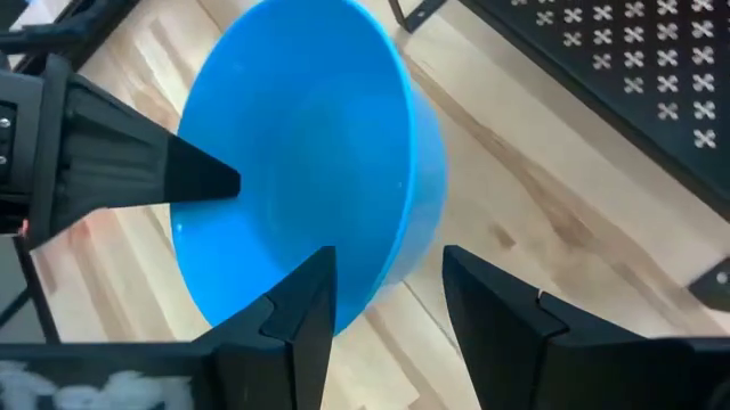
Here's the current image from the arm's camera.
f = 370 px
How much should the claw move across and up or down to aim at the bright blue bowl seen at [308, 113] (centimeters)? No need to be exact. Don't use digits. Four centimetres left, then three centimetres up.
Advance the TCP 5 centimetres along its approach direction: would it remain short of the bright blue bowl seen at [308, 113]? Yep.
